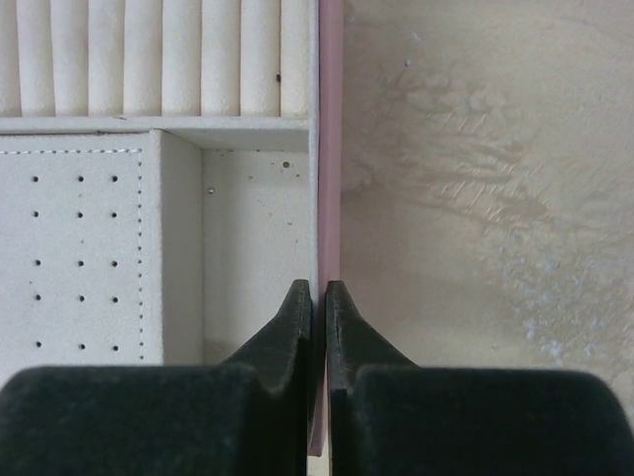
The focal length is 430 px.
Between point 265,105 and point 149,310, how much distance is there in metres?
0.08

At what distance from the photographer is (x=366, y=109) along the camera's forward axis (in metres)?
0.20

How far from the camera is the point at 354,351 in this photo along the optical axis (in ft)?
0.28

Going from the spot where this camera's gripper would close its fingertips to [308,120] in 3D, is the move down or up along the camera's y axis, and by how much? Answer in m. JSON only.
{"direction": "up", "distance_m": 0.055}

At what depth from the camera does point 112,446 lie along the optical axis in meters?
0.03

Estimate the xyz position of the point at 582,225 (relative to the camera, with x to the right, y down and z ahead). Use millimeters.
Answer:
(122, -6, 194)

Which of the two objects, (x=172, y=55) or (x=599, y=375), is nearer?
(x=172, y=55)

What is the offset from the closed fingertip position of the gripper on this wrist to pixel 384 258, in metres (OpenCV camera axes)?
(0.032, -0.008, 0.056)

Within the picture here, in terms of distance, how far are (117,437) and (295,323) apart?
72mm

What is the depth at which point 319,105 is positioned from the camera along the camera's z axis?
0.13 metres

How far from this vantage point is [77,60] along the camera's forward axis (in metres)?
0.15

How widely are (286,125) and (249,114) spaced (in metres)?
0.02

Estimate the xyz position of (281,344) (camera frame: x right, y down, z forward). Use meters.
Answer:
(-0.007, 0.022, 0.088)

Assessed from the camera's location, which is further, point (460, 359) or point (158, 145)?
point (460, 359)

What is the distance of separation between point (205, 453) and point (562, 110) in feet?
0.71

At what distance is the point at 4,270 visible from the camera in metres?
0.15

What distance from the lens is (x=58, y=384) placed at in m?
0.03

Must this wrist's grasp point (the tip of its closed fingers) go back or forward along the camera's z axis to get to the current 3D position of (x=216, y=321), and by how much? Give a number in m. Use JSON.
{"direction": "forward", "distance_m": 0.031}

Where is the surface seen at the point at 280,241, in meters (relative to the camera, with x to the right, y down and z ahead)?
(-0.015, 0.001, 0.176)

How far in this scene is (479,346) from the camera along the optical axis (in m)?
0.20

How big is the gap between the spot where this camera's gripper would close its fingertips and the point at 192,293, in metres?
0.05

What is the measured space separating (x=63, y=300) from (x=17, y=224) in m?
0.03

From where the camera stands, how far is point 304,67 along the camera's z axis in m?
0.14
